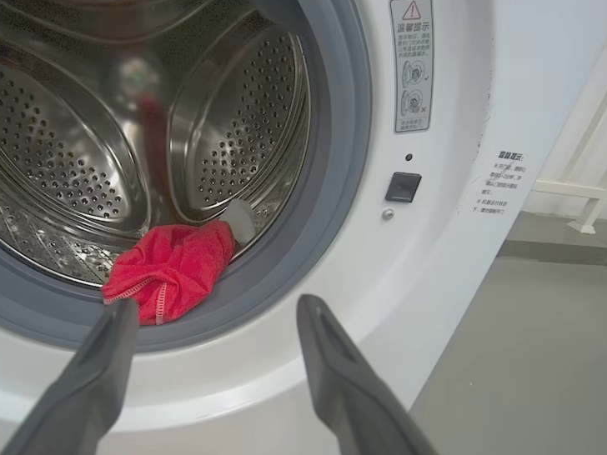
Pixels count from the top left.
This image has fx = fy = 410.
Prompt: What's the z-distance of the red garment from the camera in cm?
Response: about 35 cm

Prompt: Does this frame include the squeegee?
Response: no

